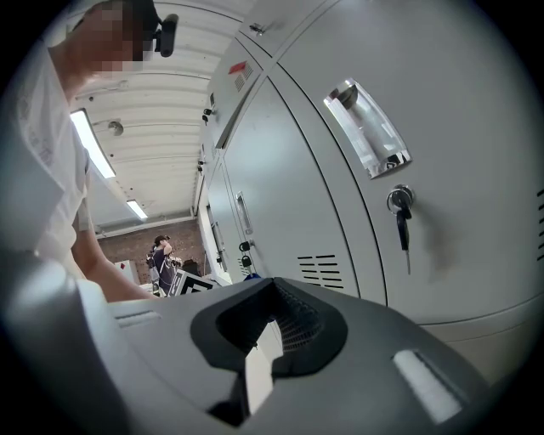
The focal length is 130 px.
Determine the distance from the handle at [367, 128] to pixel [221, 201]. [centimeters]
44.9 cm
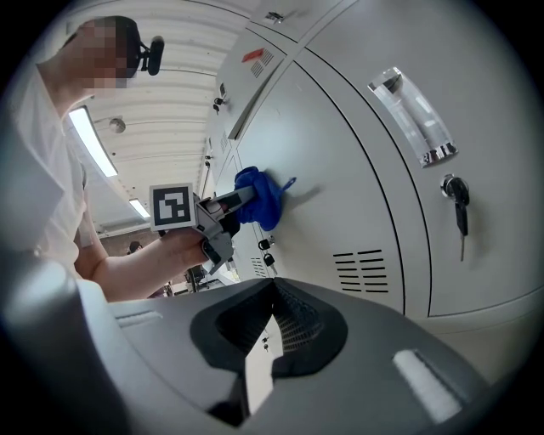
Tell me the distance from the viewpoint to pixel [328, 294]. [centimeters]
7.4 cm
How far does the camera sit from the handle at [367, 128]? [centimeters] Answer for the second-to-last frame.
9.0 cm
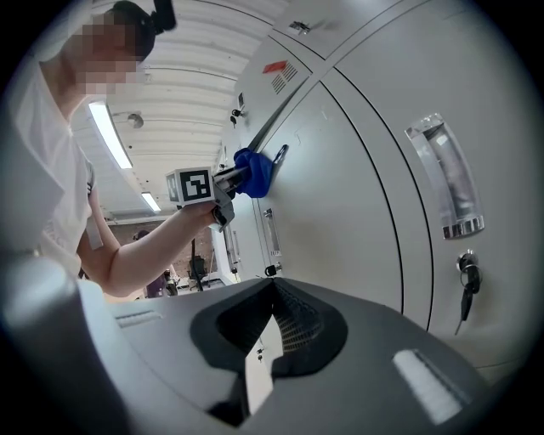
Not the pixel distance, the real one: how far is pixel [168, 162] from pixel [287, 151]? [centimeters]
281.7 cm
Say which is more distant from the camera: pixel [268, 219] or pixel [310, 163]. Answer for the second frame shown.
Pixel [268, 219]
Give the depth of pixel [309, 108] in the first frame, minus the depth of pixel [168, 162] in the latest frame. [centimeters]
-180.0 cm
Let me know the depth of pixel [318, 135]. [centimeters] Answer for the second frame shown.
15.0 cm
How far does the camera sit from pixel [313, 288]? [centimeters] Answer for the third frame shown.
8.3 cm
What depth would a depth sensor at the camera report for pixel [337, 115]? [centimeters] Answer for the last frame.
11.7 cm
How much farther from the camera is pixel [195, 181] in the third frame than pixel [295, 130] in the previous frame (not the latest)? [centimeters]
3.0 cm
